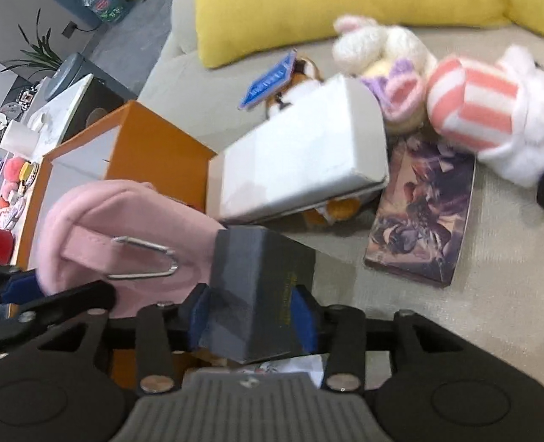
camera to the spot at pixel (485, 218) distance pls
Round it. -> Roughly 17 cm
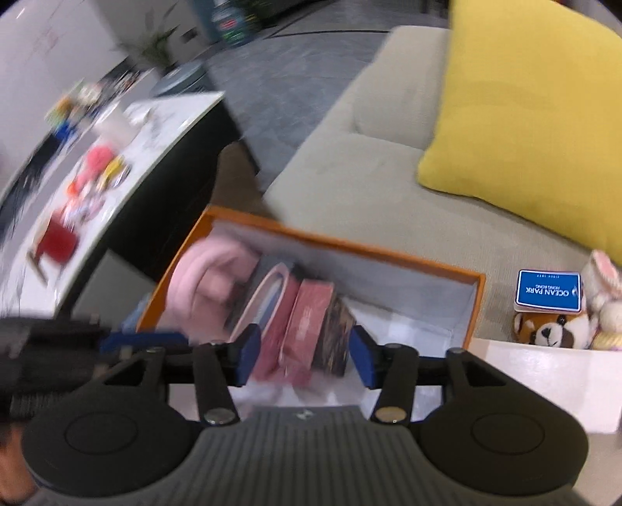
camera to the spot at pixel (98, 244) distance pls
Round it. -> Roughly 50 cm
